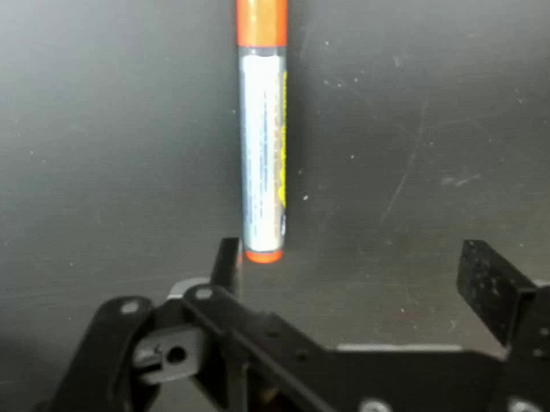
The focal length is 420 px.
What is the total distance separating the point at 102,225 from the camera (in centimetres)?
20.1

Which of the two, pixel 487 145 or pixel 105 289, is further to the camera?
pixel 105 289

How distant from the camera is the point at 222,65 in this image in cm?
16.9

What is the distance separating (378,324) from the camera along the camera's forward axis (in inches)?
8.98

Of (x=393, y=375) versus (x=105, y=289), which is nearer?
(x=393, y=375)

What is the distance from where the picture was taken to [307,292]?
0.219 m

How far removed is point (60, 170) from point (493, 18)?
7.48 inches

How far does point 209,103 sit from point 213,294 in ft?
0.299

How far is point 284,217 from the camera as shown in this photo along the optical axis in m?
0.199

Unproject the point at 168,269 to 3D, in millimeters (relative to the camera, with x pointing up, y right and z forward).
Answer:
(-32, -54, 212)

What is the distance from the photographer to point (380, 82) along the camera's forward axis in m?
0.172

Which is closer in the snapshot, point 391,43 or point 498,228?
point 391,43

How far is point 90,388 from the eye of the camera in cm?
8.2

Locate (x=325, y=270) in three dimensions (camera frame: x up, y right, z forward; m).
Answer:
(-0.033, 0.026, 0.213)

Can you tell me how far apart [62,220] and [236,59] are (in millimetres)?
112

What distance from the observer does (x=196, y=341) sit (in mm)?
113

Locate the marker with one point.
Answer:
(263, 155)
